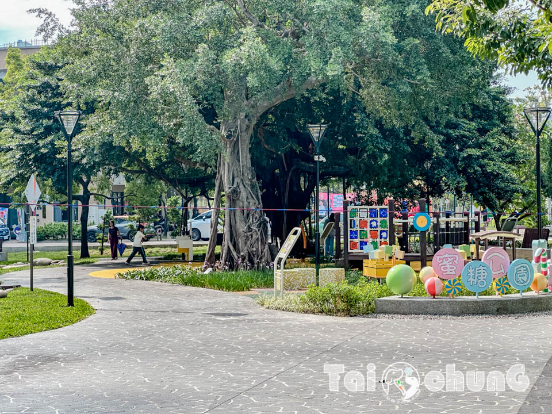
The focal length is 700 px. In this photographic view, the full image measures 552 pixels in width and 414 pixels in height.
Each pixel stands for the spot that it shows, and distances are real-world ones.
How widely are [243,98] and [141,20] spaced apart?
3764 mm

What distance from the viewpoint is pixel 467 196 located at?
1254 inches

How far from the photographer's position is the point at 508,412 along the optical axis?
6.58 metres

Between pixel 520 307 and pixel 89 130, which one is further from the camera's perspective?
pixel 89 130

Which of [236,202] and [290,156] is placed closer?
[236,202]

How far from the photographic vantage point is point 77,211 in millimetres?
58562

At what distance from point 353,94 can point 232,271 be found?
28.5 feet

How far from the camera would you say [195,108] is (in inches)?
777

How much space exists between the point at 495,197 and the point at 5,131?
22134 mm

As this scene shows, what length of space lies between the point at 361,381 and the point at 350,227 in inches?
552

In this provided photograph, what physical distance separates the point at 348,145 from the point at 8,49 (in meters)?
36.2

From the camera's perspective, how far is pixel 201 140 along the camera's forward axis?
20109 millimetres

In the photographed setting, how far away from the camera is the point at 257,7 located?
21094mm

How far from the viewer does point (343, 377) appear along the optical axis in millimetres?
8117

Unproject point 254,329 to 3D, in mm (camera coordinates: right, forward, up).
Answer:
(-366, 11945, -2077)

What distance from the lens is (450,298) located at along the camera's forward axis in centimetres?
1346

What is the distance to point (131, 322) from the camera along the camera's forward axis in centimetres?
1296

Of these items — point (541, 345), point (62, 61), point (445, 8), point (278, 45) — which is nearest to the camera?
point (541, 345)

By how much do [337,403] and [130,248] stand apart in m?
31.7

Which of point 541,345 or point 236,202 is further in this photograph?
point 236,202

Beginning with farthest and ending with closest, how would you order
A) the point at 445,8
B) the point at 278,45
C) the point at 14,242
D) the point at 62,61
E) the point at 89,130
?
the point at 14,242 → the point at 62,61 → the point at 89,130 → the point at 278,45 → the point at 445,8

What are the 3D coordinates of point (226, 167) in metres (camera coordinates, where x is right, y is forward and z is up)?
(-1.61, 22.73, 1.29)

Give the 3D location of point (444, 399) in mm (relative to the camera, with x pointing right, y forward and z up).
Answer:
(1705, 7125, -1950)
